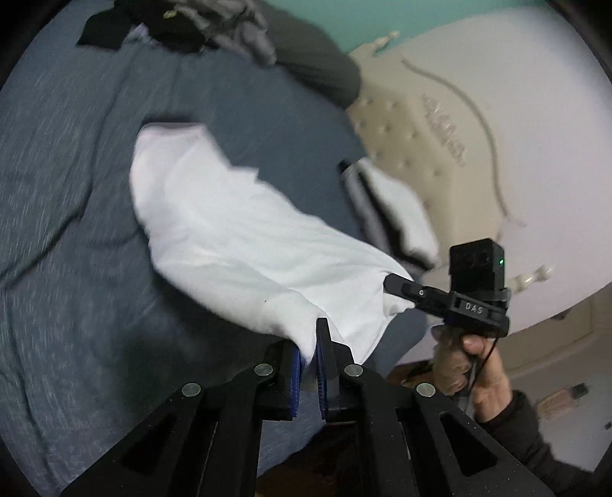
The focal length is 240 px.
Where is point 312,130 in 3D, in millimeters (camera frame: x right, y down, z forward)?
(36, -424, 702)

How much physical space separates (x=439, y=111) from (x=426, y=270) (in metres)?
0.713

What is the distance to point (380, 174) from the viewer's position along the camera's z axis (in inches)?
24.35

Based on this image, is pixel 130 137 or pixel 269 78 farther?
pixel 269 78

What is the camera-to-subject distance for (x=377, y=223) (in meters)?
0.588

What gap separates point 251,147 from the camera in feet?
1.440

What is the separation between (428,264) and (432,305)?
1.435ft

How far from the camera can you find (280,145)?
0.524 metres

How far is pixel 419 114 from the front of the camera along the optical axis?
0.794 metres

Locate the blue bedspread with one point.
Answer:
(77,190)

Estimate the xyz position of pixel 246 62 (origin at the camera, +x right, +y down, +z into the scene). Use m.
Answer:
(-0.190, -0.660, 0.573)

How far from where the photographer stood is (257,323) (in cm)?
13.3

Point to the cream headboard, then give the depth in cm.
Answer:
[459, 126], 69.2 cm

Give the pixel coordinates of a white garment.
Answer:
[237,244]

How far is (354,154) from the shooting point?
85.8cm

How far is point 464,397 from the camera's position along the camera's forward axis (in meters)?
0.219

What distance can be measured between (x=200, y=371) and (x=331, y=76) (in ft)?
3.630

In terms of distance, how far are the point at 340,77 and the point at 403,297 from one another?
40.90 inches

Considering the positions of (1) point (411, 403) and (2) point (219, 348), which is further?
(2) point (219, 348)

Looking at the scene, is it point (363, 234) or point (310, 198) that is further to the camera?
point (363, 234)
